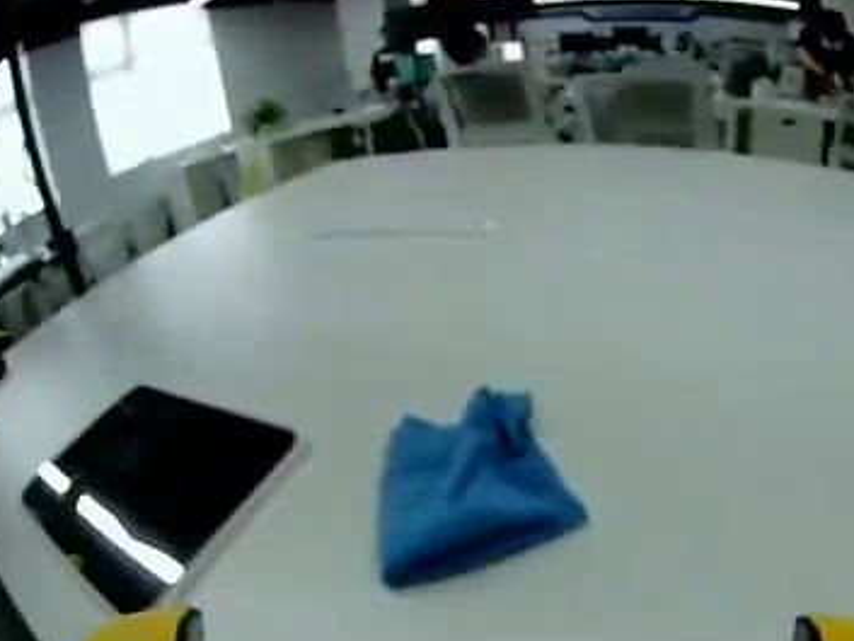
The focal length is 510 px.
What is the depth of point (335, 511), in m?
0.27
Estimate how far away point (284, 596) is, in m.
0.22
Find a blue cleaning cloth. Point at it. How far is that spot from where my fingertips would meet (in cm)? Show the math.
Where the fingertips would meet: pixel (517, 599), depth ≈ 12.8 cm
Blue cleaning cloth: pixel (477, 494), depth ≈ 24.6 cm
Forward = object depth − fingertip depth = 24.6 − 12.8 = 11.8 cm
Right of the fingertips ≈ -1.0 cm
Down from the fingertips ≈ -0.5 cm
Distance = √(forward² + right² + down²) = √(11.8² + (-1.0)² + (-0.5)²) = 11.9 cm
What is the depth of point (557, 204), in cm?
71.4
